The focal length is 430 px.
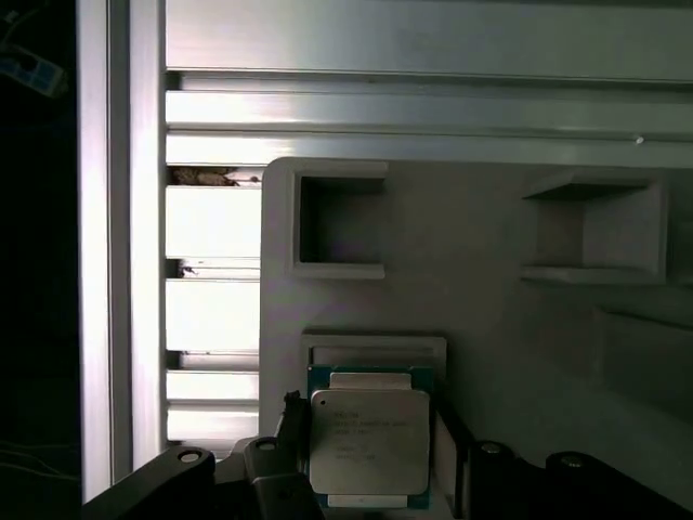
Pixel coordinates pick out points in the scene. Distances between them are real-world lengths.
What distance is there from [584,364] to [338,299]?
10.8 centimetres

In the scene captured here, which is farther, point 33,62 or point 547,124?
point 33,62

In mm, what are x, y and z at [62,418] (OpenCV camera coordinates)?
(-689, 368, 1037)

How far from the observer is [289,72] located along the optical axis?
0.181 meters

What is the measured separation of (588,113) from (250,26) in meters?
0.149

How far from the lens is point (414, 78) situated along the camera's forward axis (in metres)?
0.182

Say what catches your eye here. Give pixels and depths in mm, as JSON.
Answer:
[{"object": "grey tray", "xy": [486, 271], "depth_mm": 178}, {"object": "cpu", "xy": [368, 438], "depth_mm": 148}]

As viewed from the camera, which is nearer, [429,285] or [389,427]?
[389,427]

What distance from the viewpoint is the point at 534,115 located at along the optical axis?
18.3cm

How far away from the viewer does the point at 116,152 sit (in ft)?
0.595

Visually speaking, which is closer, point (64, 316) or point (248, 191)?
point (248, 191)

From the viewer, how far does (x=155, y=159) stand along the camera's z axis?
7.15 inches

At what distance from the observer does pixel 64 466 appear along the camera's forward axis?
1.049m

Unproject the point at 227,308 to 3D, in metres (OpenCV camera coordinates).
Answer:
(-0.050, 0.017, 0.186)

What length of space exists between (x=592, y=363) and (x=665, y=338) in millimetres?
37

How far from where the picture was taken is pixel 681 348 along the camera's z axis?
143mm

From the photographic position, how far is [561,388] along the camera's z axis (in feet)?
0.594

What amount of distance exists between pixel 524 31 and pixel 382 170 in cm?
10.2
